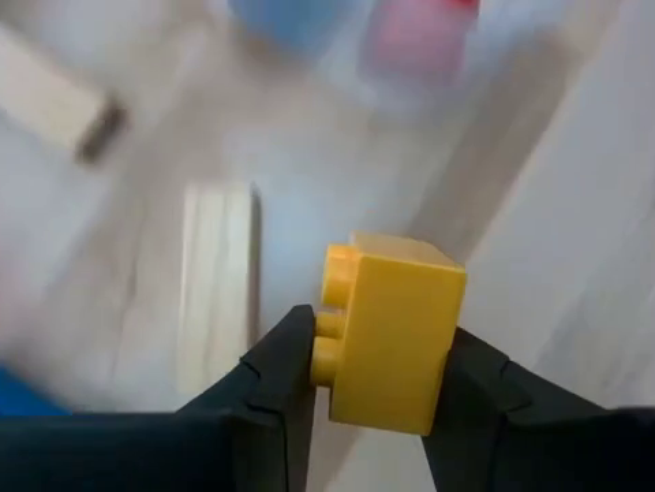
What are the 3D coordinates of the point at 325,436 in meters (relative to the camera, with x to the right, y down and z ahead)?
(-0.001, 0.072, 0.166)

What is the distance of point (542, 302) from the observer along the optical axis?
0.172 m

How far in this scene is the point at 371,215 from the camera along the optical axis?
0.564 feet

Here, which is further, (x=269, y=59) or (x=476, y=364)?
(x=269, y=59)

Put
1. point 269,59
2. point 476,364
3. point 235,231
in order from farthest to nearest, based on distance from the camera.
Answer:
1. point 269,59
2. point 235,231
3. point 476,364

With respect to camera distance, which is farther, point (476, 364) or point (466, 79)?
point (466, 79)

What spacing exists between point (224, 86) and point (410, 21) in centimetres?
7.8

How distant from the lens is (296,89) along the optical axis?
0.571ft

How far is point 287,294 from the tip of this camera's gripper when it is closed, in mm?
63

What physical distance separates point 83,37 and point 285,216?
0.107 m

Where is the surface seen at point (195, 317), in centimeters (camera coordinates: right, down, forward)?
(-4.6, 2.5, 15.2)

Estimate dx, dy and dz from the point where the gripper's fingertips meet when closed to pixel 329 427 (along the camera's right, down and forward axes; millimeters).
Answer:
(-7, 48, 56)

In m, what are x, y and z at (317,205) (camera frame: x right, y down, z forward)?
(-0.004, -0.016, 0.171)

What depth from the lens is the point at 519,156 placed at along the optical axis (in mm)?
176

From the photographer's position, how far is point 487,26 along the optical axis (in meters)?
0.179

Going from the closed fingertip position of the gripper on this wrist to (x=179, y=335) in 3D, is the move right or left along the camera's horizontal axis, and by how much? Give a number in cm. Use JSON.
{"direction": "left", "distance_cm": 5.9}

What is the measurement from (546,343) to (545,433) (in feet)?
0.449

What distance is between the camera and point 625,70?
0.590 feet

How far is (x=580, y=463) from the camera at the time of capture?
0.044 metres

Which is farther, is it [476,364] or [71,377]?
[71,377]

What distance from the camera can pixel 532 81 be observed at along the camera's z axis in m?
0.178

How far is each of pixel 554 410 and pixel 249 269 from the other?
0.113m

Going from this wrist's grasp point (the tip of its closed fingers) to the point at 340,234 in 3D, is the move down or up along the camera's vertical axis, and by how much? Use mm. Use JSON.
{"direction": "up", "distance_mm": 24}

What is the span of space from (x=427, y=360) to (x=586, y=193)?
135mm

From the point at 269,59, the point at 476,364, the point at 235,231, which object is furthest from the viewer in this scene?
the point at 269,59

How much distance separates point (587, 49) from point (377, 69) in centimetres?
8.6

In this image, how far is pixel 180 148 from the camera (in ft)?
0.560
